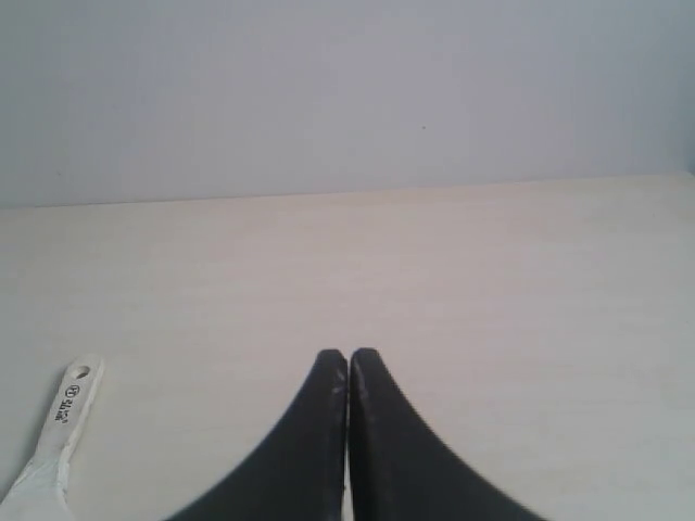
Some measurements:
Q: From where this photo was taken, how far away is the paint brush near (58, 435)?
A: approx. 14.4 inches
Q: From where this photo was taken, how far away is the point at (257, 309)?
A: approx. 19.1 inches
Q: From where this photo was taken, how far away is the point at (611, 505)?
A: approx. 12.3 inches
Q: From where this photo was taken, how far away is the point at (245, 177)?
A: approx. 27.2 inches
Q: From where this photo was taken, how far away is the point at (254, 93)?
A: approx. 24.9 inches
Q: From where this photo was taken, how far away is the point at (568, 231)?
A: approx. 23.0 inches
